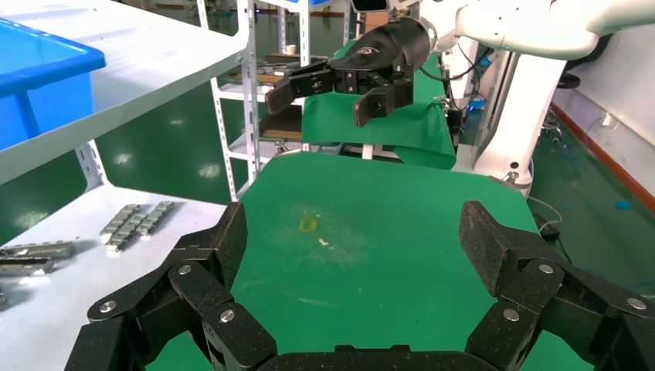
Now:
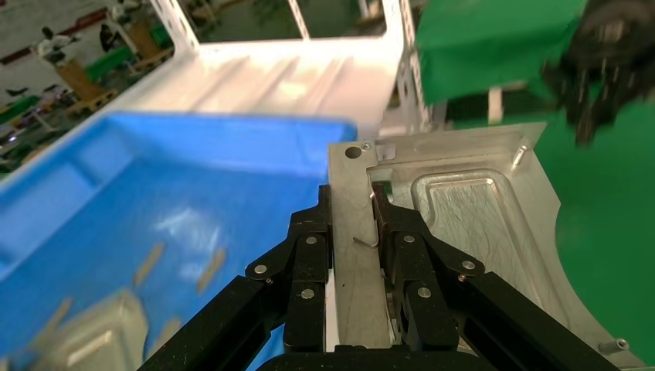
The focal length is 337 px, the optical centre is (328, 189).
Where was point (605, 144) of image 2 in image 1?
[379, 193]
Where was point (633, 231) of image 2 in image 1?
[368, 260]
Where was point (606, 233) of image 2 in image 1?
[348, 259]
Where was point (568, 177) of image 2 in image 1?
[341, 212]
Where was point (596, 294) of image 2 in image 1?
[318, 307]
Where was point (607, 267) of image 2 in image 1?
[336, 286]
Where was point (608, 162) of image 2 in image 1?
[375, 207]
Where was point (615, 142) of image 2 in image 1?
[386, 193]
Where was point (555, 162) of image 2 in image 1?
[338, 199]
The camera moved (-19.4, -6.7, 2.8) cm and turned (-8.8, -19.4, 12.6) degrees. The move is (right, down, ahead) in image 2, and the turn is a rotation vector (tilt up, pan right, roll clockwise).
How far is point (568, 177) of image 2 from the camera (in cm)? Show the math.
In image 1: (341, 212)
Lens distortion: small
With the camera's turn undone = (341, 212) rotated by (8.8, 19.4, -12.6) degrees = (460, 143)
Parallax in x = 460 - 568 = -108 px
Pixels from centre = 460 - 328 = 132 px
Depth = (focal length * move right - pixels from centre * move ahead) / parallax = (337 * (-19.4) - 132 * 2.8) / (-108) = (-6537.8 - 369.6) / (-108) = -6907.4 / (-108) = 64.0 cm
